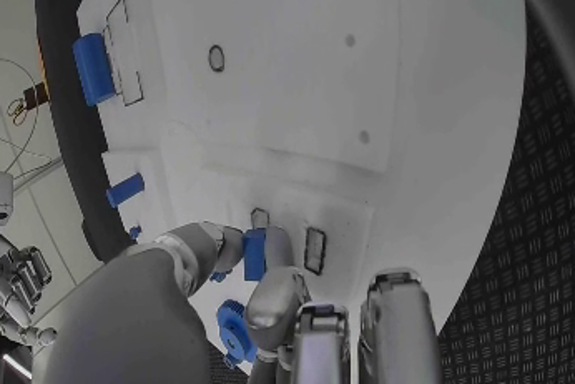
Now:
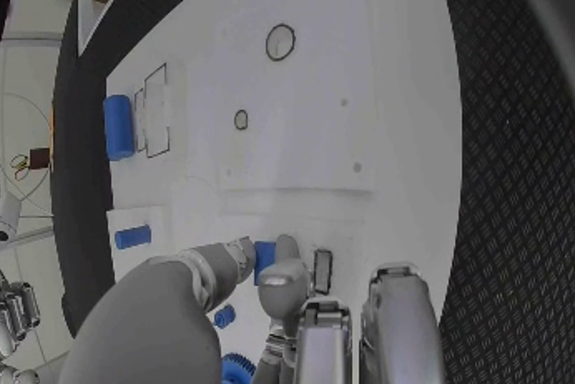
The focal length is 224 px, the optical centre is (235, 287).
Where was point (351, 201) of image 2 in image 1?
[354, 177]
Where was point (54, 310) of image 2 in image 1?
[76, 236]
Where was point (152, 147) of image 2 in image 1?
[127, 93]
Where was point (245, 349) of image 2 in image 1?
[241, 298]
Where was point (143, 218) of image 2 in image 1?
[134, 166]
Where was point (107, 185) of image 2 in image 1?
[98, 125]
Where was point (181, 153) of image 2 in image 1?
[160, 95]
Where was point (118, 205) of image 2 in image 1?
[112, 146]
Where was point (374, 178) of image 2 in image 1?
[386, 158]
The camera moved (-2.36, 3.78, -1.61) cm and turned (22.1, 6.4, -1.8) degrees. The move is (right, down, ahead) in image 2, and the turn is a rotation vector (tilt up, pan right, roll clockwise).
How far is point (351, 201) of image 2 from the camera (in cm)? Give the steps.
In image 1: (354, 177)
Lens distortion: too large to triangulate
Depth by eye ~ 11.3 cm
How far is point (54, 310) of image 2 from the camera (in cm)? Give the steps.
In image 1: (76, 236)
Lens distortion: too large to triangulate
Depth by eye ~ 139.6 cm
